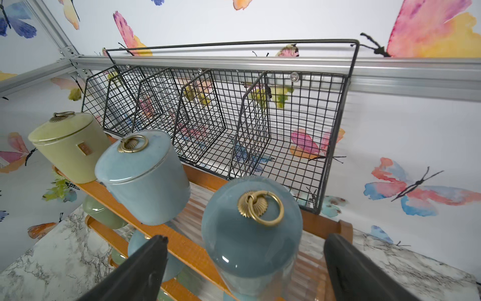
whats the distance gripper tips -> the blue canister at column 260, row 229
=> 19 millimeters
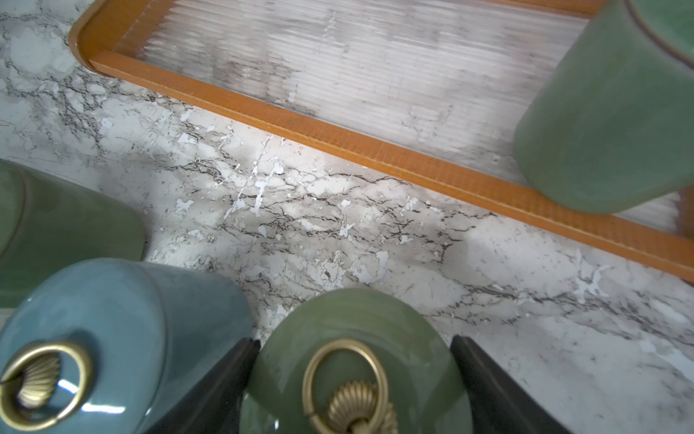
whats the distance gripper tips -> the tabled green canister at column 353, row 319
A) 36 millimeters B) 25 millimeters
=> B)
